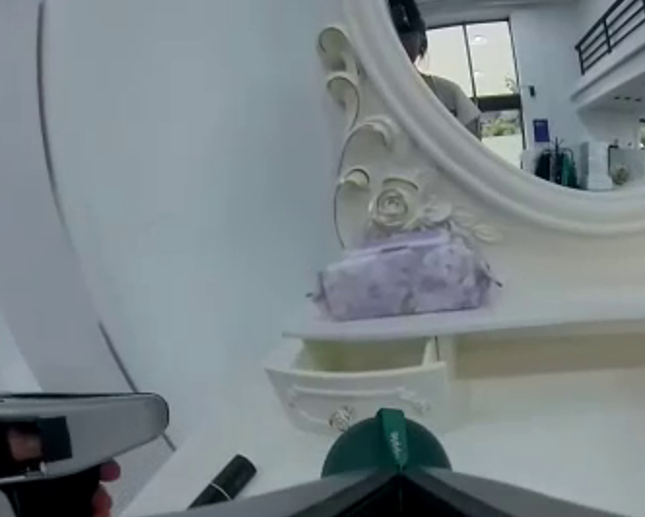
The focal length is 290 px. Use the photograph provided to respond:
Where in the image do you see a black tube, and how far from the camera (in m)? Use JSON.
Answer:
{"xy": [220, 481], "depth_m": 0.210}

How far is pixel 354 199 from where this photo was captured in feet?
1.23

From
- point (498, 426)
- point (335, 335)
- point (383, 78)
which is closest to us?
point (498, 426)

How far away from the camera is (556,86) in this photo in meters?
3.72

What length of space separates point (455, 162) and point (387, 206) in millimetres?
91

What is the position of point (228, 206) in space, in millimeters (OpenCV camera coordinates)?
(-156, -86, 508)

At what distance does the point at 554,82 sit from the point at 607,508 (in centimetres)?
598.4

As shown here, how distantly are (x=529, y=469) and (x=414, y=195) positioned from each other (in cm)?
29.8

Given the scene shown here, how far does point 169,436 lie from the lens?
90.9 centimetres

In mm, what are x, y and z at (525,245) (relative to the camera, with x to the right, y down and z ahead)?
(232, -24, 291)

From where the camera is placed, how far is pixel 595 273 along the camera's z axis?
0.25 meters

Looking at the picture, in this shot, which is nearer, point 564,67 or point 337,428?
point 337,428

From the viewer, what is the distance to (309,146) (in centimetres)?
42.2

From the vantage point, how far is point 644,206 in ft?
0.69

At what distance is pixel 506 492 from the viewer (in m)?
0.06

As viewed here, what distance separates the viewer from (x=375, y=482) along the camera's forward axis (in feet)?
0.26

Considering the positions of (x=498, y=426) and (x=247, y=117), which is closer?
(x=498, y=426)

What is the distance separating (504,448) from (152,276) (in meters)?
0.72
